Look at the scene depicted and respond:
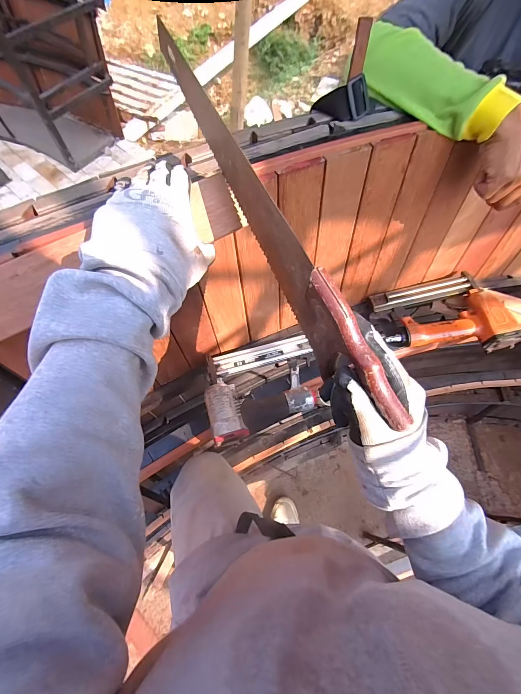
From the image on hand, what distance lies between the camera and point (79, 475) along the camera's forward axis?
0.229 m

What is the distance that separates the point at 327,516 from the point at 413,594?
1.124 meters

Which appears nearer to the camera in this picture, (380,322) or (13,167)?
(380,322)

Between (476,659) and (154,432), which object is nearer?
(476,659)

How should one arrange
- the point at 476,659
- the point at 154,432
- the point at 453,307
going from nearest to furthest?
the point at 476,659
the point at 453,307
the point at 154,432

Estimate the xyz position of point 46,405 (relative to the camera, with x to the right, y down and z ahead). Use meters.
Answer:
(-0.155, 0.042, 0.229)

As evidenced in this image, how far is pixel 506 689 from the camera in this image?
0.542 ft

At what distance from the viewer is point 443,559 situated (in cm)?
30.5

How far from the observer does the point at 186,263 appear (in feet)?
1.055

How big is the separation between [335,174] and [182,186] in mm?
213

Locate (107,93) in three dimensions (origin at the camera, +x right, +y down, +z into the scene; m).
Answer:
(-0.963, -1.597, 1.999)

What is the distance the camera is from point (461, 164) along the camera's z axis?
1.579ft

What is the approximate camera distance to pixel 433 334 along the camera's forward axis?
61.3cm

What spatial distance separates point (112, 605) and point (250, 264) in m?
0.419

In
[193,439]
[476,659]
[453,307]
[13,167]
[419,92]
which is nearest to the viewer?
[476,659]

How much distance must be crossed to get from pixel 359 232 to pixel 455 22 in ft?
1.089

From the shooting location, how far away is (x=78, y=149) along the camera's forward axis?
2.017 meters

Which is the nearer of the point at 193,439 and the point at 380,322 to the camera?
the point at 193,439

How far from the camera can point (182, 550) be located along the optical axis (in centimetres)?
53.7

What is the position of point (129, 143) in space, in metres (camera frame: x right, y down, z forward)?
(-0.919, -1.429, 2.233)

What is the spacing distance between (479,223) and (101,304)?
2.160 feet

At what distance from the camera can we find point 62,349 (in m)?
0.255

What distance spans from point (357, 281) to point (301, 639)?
56.5 centimetres
